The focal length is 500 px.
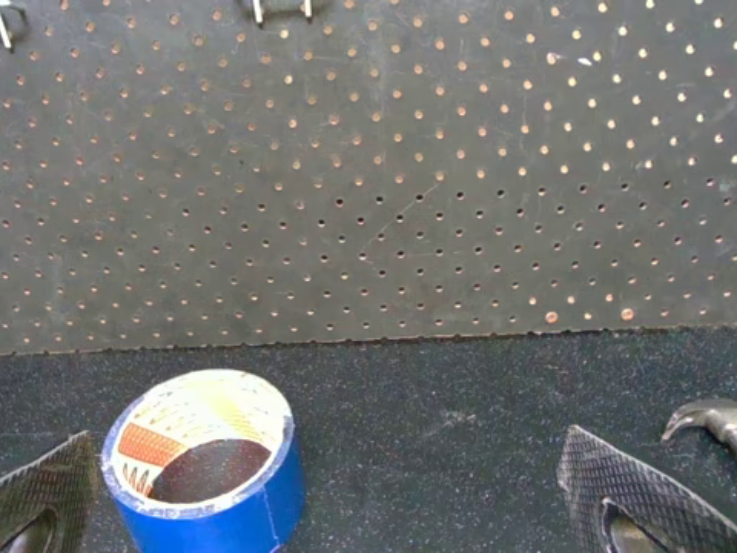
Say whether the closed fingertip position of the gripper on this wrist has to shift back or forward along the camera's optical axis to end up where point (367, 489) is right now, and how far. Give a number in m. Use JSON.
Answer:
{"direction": "forward", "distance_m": 0.167}

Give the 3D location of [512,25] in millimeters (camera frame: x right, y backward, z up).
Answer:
(79, -288, 140)

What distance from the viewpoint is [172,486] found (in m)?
0.277

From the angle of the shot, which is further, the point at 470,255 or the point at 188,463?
the point at 470,255

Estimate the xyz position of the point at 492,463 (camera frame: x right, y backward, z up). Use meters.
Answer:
(0.067, -0.279, -0.102)

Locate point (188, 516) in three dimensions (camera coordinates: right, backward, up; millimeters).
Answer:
(-77, -208, -103)

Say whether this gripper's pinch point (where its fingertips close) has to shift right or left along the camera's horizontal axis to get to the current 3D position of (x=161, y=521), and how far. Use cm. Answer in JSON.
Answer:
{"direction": "left", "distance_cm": 8.2}

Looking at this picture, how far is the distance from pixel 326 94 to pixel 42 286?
0.253 meters

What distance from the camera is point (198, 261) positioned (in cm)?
35.0

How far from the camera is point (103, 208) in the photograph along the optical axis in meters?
0.333

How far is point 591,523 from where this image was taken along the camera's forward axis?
0.090 metres

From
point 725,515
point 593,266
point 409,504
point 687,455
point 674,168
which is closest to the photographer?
point 725,515

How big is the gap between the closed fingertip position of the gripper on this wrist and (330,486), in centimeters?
18.9

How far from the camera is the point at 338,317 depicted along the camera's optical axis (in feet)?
1.208

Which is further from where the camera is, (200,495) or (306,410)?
(306,410)

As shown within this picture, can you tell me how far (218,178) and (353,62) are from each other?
11.3 centimetres

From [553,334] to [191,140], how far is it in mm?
283

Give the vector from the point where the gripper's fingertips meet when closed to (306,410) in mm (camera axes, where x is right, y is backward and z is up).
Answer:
(-32, -218, -54)

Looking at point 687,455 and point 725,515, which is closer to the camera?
point 725,515

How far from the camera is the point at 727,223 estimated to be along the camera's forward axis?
0.338 m

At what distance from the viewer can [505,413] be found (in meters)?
0.309

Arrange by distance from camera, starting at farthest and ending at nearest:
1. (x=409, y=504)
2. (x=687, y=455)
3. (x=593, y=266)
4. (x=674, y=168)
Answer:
(x=593, y=266)
(x=674, y=168)
(x=687, y=455)
(x=409, y=504)

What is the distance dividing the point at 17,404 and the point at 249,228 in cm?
20.4

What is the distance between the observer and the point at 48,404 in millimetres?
329

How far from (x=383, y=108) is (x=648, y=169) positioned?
0.551 feet

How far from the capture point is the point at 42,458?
76 mm

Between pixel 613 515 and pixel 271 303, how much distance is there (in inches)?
11.86
